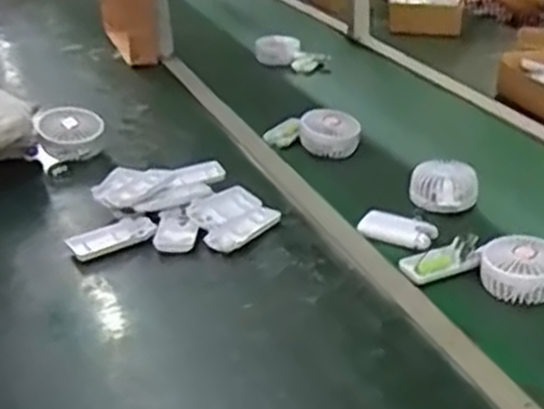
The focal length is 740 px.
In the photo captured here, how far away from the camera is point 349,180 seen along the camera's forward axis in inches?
42.98

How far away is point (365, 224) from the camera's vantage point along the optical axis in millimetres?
889

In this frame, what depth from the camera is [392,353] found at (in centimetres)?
66.5

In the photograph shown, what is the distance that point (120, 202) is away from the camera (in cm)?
94.1

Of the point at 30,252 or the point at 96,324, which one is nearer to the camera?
the point at 96,324

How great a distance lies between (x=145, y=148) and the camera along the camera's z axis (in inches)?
46.05

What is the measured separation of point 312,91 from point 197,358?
34.27 inches

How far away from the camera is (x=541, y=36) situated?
156.0cm

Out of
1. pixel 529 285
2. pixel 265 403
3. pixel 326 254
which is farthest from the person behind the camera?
pixel 326 254

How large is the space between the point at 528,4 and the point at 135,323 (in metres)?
1.517

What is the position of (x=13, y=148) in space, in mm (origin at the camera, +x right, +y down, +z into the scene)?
(-337, -69, 1079)

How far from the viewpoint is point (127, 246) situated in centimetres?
88.4

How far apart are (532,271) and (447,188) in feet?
0.700

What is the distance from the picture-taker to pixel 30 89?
1.492 meters

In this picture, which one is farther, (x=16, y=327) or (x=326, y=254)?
(x=326, y=254)

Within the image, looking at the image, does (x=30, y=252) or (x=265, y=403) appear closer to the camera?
(x=265, y=403)

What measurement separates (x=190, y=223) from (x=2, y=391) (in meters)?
0.294

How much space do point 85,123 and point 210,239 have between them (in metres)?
0.349

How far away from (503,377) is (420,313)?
0.111 meters

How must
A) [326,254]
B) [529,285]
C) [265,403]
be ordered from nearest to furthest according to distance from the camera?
1. [265,403]
2. [529,285]
3. [326,254]

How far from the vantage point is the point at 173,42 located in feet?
5.027

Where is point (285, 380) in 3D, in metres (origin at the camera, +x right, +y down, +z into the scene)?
(0.012, 0.154, 0.644)

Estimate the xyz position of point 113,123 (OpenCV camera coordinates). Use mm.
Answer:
(-229, -117, 1181)
